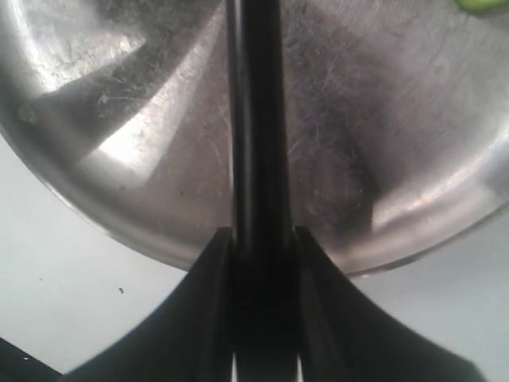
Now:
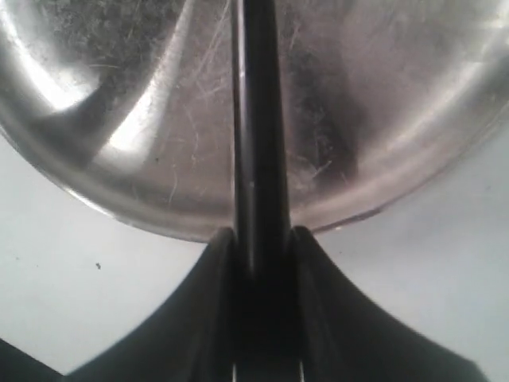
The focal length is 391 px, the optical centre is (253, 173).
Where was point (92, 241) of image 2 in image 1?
[116, 267]
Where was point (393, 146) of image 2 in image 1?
[427, 199]
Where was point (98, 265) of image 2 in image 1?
[121, 290]
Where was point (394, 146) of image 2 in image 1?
[429, 199]
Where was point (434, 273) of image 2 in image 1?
[460, 324]
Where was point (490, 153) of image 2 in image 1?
out of view
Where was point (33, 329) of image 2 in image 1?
[56, 345]
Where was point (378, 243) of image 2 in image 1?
[405, 292]
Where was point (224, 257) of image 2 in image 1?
on the gripper
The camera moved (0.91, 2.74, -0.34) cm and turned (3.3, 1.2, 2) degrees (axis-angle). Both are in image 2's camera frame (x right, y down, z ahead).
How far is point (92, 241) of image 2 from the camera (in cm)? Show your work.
In image 1: (116, 267)
Lens distortion: small
With the camera's turn undone = (116, 267) rotated by (-3.3, -1.2, -2) degrees = (108, 297)
Shift in y = 297 - 241 = 56 px
Pixels from centre = 297 - 173 = 124 px
Depth = (focal length * move down - pixels from centre * move ahead) / shift = (391 * 2.74 - 124 * (-0.34)) / 56 = (1071.34 - (-42.16)) / 56 = 1113.5 / 56 = 19.9 cm
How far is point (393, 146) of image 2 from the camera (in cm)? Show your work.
In image 1: (427, 199)
Lens distortion: small
With the camera's turn undone = (427, 199) rotated by (-3.3, -1.2, -2) degrees = (419, 215)
Shift in y = 215 - 146 = 69 px
Pixels from centre = 215 - 173 = 42 px
Depth = (focal length * move down - pixels from centre * move ahead) / shift = (391 * 2.74 - 42 * (-0.34)) / 69 = (1071.34 - (-14.28)) / 69 = 1085.62 / 69 = 15.7 cm
